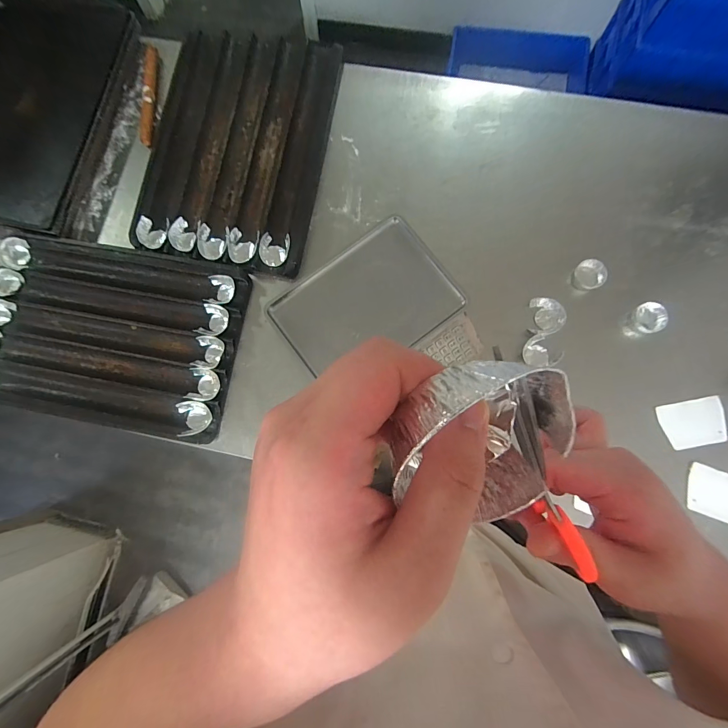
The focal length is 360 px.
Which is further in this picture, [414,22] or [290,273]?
[414,22]

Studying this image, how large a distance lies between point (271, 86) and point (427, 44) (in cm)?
128.3

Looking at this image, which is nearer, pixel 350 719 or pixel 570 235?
pixel 350 719

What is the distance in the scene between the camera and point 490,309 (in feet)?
2.813

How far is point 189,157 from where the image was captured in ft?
2.922

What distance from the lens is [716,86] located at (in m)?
1.446

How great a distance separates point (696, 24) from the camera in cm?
130.6

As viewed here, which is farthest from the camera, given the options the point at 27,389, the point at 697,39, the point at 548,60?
the point at 548,60

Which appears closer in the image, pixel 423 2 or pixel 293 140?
pixel 293 140

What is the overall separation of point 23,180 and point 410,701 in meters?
1.256

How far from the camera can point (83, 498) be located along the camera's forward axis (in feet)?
5.172

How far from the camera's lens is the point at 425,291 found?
0.733 meters

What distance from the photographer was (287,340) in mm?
709

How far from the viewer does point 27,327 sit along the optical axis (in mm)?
821

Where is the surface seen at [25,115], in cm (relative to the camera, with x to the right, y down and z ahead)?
(-83.7, -61.0, 87.9)

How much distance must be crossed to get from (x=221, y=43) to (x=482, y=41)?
4.556 ft

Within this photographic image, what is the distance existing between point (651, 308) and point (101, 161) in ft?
4.464

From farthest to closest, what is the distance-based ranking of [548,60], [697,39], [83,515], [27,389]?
1. [548,60]
2. [83,515]
3. [697,39]
4. [27,389]

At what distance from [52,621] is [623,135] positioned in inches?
89.69

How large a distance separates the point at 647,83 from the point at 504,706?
1999 millimetres

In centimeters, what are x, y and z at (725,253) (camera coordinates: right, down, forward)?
(81.6, -24.8, 88.0)

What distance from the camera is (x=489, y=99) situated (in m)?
0.928

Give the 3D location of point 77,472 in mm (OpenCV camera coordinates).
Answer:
(-1376, 521, 1633)
